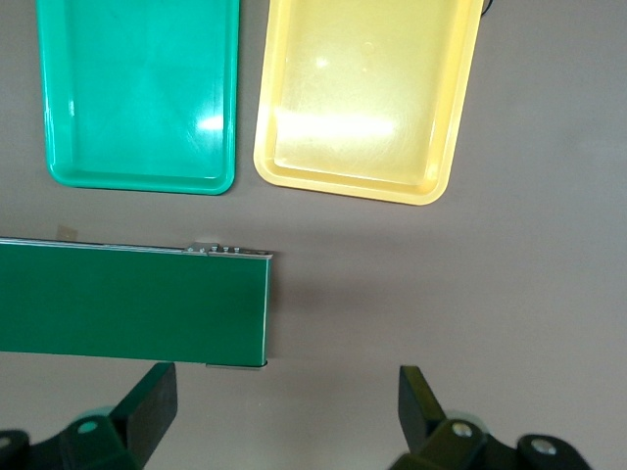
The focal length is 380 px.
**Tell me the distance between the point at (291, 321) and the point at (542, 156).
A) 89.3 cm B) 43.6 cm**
B

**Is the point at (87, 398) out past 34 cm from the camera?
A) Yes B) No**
A

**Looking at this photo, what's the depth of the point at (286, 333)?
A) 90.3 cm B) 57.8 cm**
B

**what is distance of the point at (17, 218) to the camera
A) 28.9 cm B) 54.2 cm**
B

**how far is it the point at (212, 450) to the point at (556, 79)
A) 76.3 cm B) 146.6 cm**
A

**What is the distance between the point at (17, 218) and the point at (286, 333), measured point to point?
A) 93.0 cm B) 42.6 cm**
B

